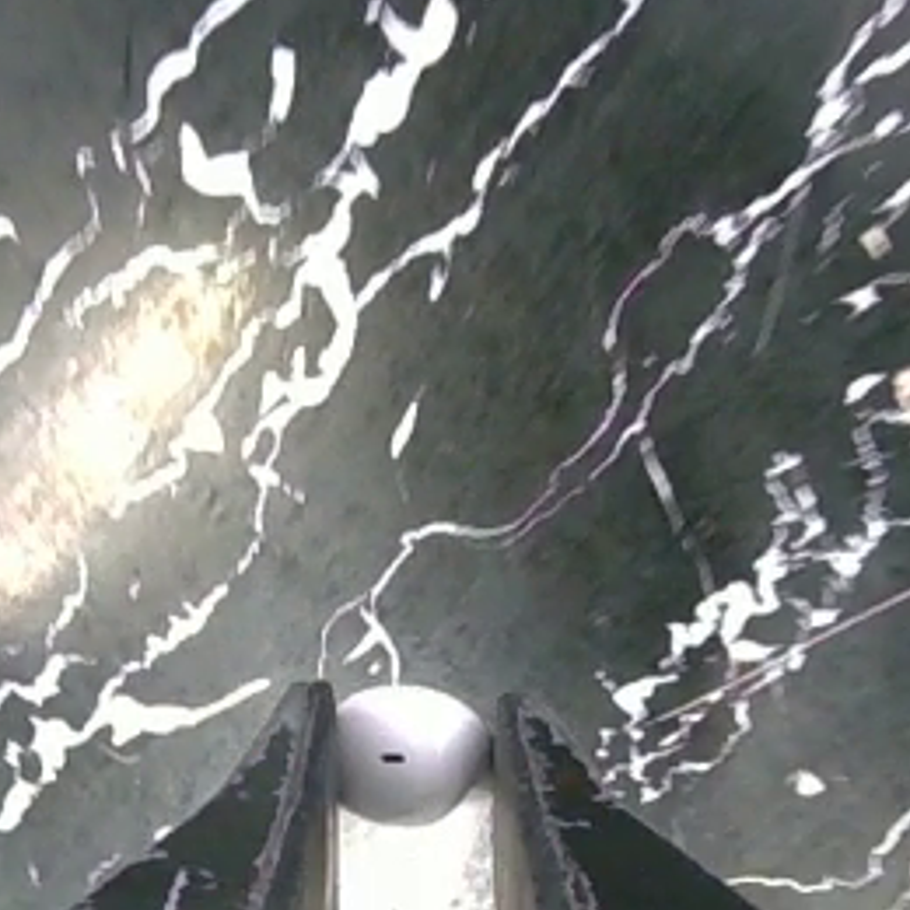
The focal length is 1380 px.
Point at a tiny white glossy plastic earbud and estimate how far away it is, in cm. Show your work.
Pixel: (407, 743)
Edge pixels: (413, 687), (413, 824)
Apparent size = 824 - 687 = 137 px
True size ~ 1.4 cm
Distance from the camera = focal length * true size / apparent size = 1380 * 1.4 / 137 = 14.1 cm
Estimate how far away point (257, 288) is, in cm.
26.4
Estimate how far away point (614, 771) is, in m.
0.265
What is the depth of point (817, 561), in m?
0.258
